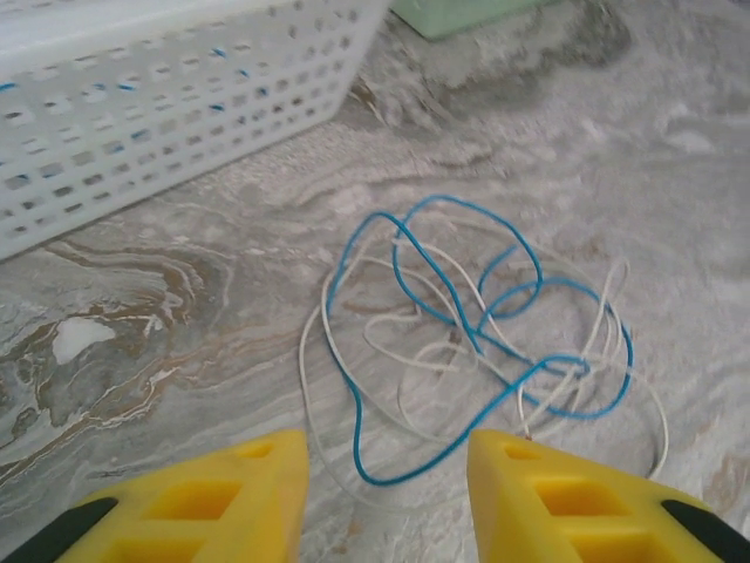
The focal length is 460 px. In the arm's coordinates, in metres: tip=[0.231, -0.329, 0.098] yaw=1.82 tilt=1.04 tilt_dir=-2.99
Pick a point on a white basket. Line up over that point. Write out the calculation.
White basket: at (131, 96)
Going straight down, the gripper lands at: (352, 510)
Error right in the image ~ -0.083 m
Error up in the image ~ 0.110 m
Image right, in the arm's axes = (cos(yaw), sin(yaw)) = (cos(1.82), sin(1.82)) = (-0.247, 0.969)
Image up, in the arm's axes = (-sin(yaw), cos(yaw)) = (-0.969, -0.247)
Move = error right * image right + error up * image up = -0.083 * (-0.247, 0.969) + 0.110 * (-0.969, -0.247) = (-0.086, -0.108) m
New position = tip + move = (0.231, -0.329) + (-0.086, -0.108) = (0.145, -0.437) m
Length of the move = sqrt((-0.086)**2 + (-0.108)**2) = 0.138 m
Lined up to begin with (within 0.02 m)? 0.138 >= 0.02, so no
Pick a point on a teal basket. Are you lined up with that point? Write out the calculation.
Teal basket: at (436, 18)
Going straight down, the gripper lands at: (352, 510)
Error right in the image ~ 0.042 m
Error up in the image ~ 0.287 m
Image right, in the arm's axes = (cos(yaw), sin(yaw)) = (cos(1.82), sin(1.82)) = (-0.247, 0.969)
Image up, in the arm's axes = (-sin(yaw), cos(yaw)) = (-0.969, -0.247)
Move = error right * image right + error up * image up = 0.042 * (-0.247, 0.969) + 0.287 * (-0.969, -0.247) = (-0.288, -0.030) m
New position = tip + move = (0.231, -0.329) + (-0.288, -0.030) = (-0.057, -0.359) m
Length of the move = sqrt((-0.288)**2 + (-0.030)**2) = 0.290 m
Lined up (within 0.02 m)? 0.290 >= 0.02, so no
